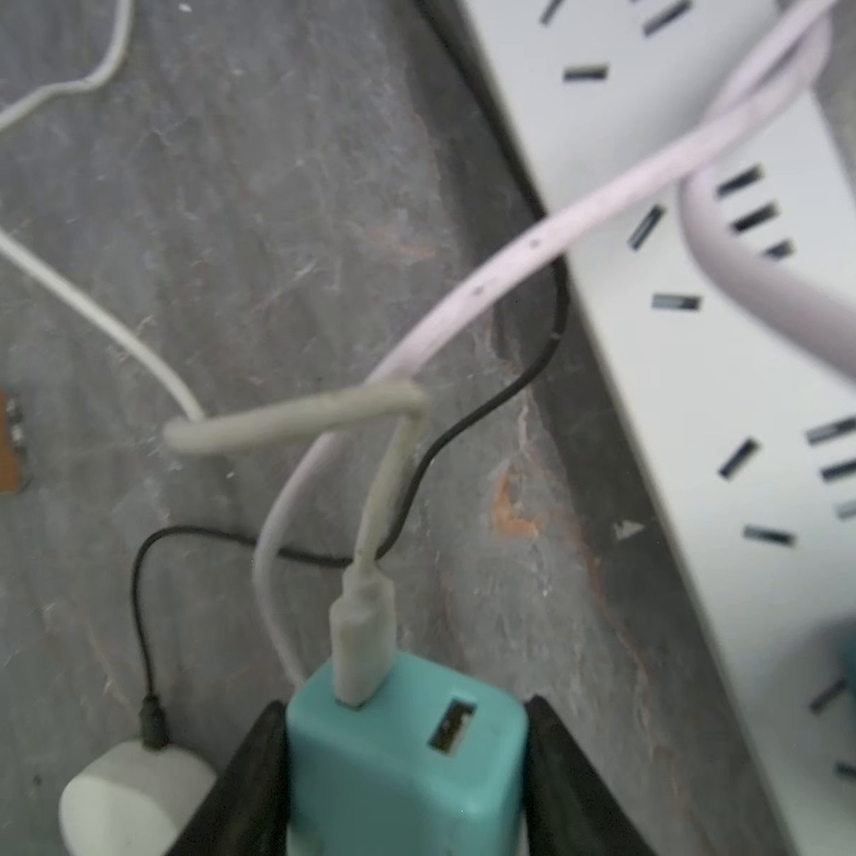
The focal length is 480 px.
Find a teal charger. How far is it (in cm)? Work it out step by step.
Position in the image: (406, 768)
Endpoints: (289, 753), (523, 753)
Size in the image = 523 − 289 = 234 px
Real size ≈ 3.7 cm
Depth = focal length × real size ÷ size in the image = 480 × 3.7 ÷ 234 = 7.6 cm
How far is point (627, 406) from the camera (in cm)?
9.1
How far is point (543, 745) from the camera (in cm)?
7.6
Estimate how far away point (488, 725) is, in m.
0.07
